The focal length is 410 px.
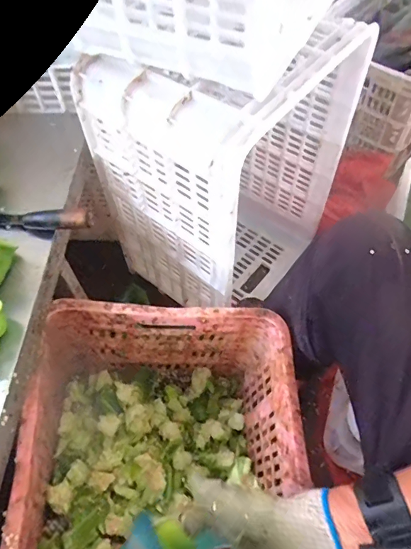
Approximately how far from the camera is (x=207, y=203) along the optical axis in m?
0.548

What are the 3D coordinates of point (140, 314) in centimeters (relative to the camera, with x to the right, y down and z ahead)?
(-9.0, 5.6, 57.7)

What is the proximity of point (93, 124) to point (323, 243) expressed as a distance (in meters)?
0.372

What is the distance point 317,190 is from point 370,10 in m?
0.761

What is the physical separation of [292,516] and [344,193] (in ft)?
2.610

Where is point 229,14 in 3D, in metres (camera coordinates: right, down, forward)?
(0.024, -0.251, 0.400)

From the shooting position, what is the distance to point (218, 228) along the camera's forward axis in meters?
0.570

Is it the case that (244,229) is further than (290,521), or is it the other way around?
(244,229)

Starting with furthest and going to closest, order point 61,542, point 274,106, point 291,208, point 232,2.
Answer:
1. point 291,208
2. point 61,542
3. point 274,106
4. point 232,2

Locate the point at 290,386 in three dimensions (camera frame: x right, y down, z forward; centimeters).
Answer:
(11.4, 15.0, 55.4)

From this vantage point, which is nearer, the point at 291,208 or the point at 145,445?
the point at 145,445

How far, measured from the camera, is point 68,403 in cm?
72.0

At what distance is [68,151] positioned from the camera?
643 millimetres

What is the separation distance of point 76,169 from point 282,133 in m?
0.416

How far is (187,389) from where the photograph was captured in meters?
0.785

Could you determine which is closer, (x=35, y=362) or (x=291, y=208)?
(x=35, y=362)

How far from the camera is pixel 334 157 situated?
30.95 inches

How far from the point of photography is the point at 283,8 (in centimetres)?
43.1

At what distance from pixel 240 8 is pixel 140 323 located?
395 mm

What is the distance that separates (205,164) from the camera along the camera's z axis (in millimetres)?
491

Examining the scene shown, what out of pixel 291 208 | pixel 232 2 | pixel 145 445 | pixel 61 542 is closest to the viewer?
pixel 232 2

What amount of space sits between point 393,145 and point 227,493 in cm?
97.7

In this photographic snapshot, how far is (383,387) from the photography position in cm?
40.7
